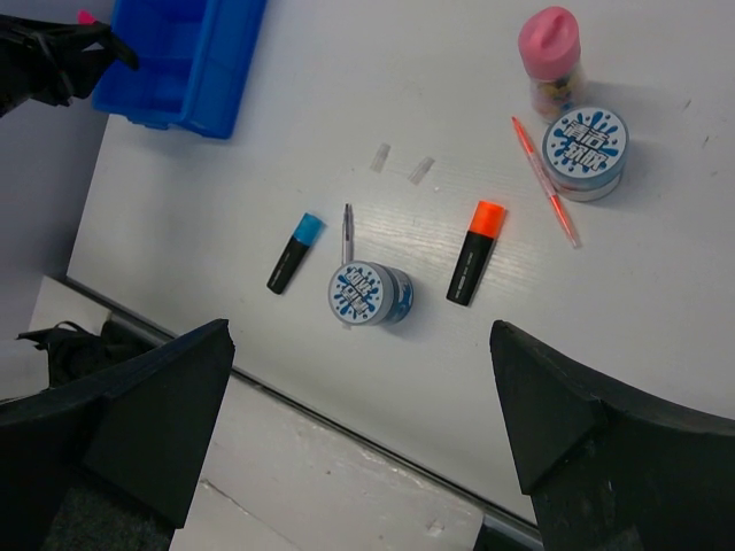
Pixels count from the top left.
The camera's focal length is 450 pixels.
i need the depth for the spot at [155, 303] I'd say 66.1 cm.
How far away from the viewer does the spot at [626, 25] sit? Close to 41.4 cm.
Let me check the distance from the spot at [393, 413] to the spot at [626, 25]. I'd say 44.3 cm.
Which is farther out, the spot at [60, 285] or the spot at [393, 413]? the spot at [60, 285]
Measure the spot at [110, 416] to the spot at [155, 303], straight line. Somewhere around 64.3 cm.
